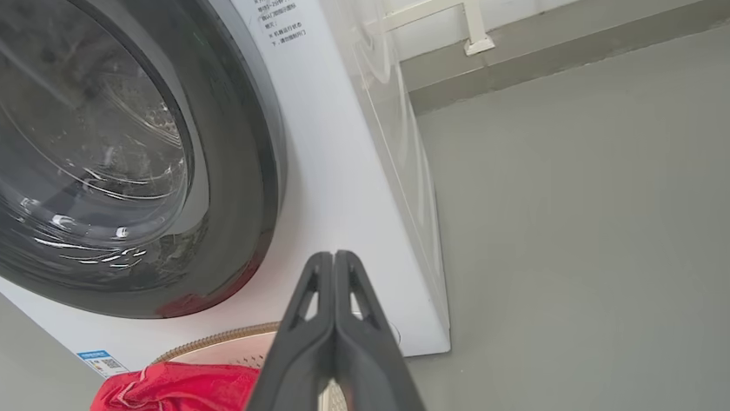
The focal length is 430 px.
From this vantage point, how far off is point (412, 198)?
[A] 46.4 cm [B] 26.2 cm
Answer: [A] 46.4 cm
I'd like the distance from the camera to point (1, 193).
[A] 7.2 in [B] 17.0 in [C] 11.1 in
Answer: [B] 17.0 in
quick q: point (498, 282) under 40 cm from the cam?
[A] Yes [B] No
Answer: [B] No
